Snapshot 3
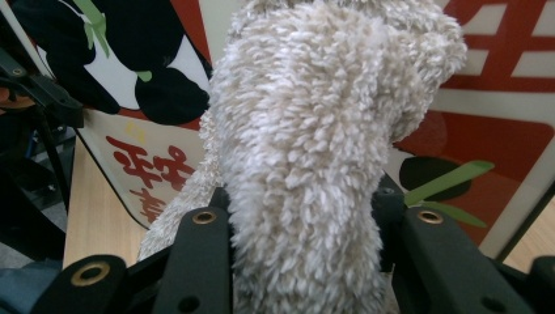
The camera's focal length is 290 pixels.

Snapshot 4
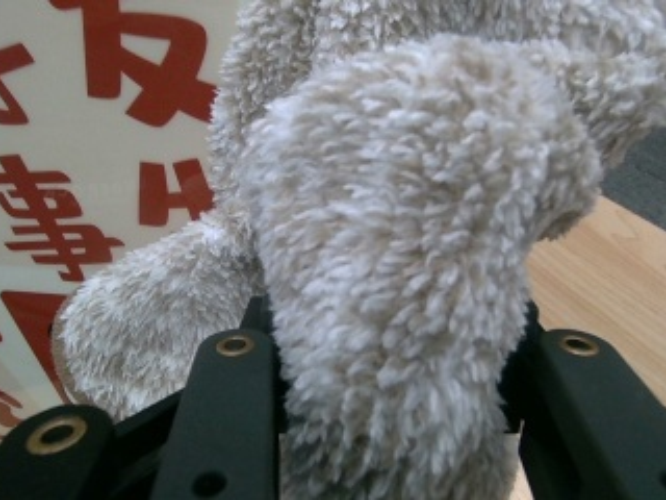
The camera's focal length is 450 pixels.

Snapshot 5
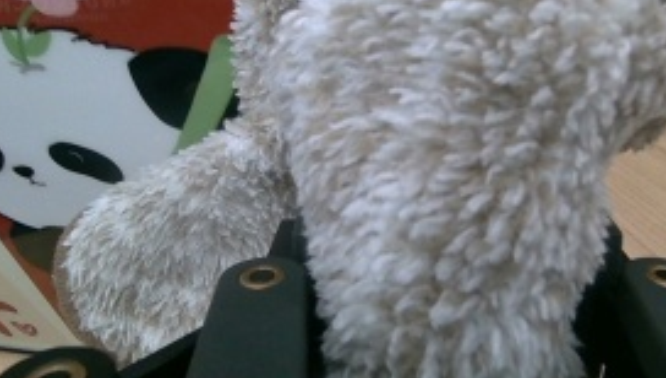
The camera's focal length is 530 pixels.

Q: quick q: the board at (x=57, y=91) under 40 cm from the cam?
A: Yep.
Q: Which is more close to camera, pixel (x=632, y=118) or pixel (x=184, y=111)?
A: pixel (x=632, y=118)
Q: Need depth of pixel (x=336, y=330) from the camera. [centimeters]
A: 7.3
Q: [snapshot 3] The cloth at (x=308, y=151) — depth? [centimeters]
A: 6.8
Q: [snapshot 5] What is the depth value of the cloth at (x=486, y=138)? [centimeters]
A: 6.7
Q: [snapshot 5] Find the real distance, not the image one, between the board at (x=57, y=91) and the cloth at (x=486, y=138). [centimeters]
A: 12.4
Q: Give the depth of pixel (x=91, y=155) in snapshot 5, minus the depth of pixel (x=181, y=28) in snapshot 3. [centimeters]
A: 3.0
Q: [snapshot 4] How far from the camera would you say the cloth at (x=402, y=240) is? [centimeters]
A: 6.9
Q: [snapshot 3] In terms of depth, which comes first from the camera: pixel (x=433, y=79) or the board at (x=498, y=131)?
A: pixel (x=433, y=79)
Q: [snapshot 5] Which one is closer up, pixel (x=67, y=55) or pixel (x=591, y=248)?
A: pixel (x=591, y=248)
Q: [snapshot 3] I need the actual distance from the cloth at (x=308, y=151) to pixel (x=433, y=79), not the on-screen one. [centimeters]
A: 4.2
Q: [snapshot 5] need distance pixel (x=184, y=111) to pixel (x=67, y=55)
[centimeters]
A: 3.1
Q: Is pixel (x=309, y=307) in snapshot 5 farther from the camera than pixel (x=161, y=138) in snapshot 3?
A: Nope.
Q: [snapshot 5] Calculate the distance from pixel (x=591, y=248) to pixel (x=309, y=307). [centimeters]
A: 4.0
